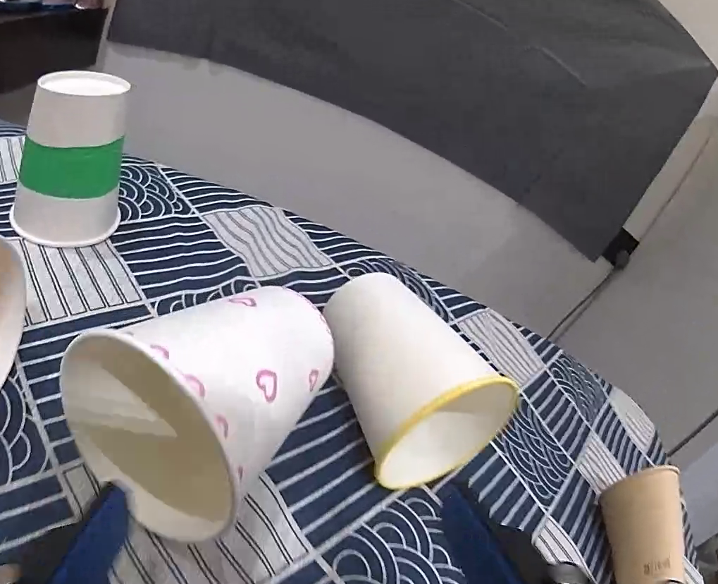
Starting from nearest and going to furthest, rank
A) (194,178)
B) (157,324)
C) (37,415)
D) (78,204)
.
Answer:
(157,324), (37,415), (78,204), (194,178)

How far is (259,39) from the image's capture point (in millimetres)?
702

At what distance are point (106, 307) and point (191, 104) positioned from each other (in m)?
0.73

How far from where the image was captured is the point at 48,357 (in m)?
0.15

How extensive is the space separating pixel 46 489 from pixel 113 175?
6.81 inches

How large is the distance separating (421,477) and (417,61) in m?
0.74

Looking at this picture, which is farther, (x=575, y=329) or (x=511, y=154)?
(x=575, y=329)

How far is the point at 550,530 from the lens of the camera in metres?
0.22

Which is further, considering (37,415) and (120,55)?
(120,55)

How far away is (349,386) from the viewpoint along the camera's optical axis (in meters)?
0.20

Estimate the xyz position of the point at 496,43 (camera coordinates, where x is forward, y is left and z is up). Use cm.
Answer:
(68.8, -27.2, 46.8)

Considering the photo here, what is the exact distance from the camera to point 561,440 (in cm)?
30.0

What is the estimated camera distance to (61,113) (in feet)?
0.55

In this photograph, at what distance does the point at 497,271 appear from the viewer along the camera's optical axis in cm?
95.2

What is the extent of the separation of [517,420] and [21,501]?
11.66 inches

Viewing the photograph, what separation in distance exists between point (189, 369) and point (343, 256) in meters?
0.24

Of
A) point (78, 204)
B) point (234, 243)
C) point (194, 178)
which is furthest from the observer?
point (194, 178)

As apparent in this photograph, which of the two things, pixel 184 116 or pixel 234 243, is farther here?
pixel 184 116

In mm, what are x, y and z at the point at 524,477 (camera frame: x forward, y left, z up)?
(245, -110, -111)

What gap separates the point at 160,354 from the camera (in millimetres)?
96

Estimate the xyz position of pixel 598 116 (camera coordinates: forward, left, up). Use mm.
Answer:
(740, -499, 374)

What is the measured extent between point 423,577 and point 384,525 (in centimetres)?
3.1

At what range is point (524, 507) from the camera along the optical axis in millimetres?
225
